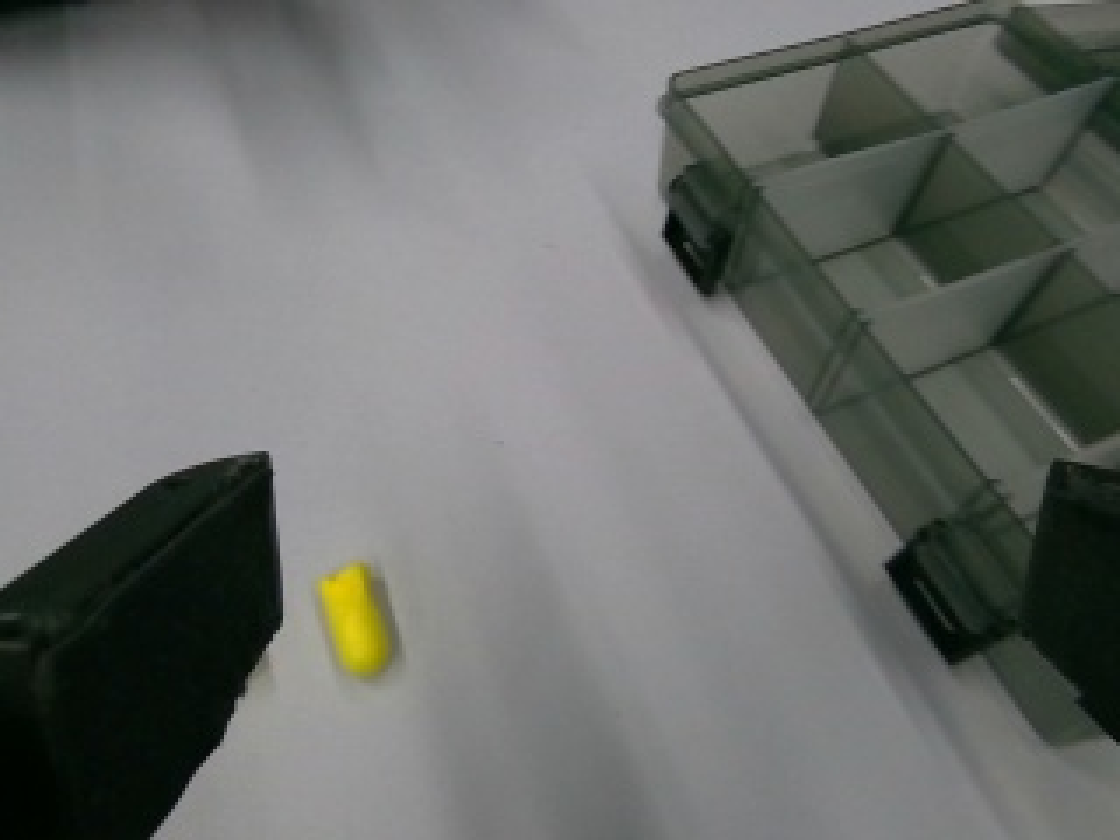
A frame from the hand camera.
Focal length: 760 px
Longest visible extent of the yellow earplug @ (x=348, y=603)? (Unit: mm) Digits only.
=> 24
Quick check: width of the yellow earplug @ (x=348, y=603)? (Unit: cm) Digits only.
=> 1.2
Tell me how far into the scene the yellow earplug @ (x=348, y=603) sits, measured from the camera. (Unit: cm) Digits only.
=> 17.2
